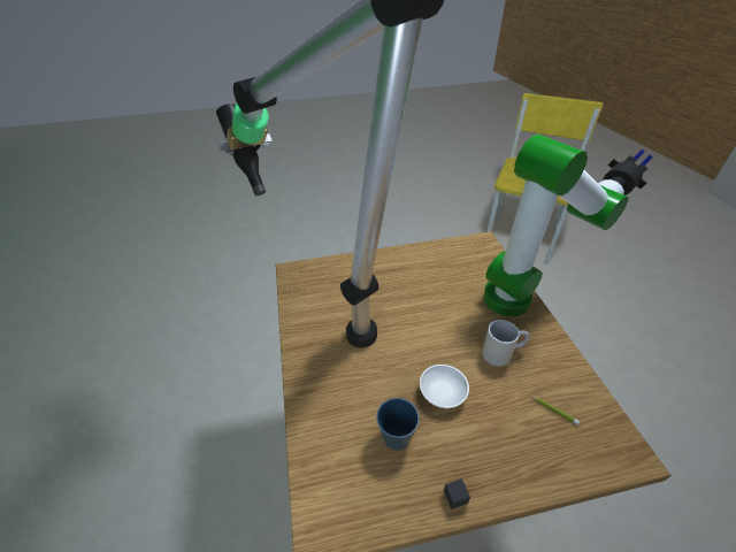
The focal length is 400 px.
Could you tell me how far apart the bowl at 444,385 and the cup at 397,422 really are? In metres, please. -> 0.140
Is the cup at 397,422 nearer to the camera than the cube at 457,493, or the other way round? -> cube
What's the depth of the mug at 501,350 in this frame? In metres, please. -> 0.886
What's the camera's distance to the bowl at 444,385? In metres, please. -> 0.887
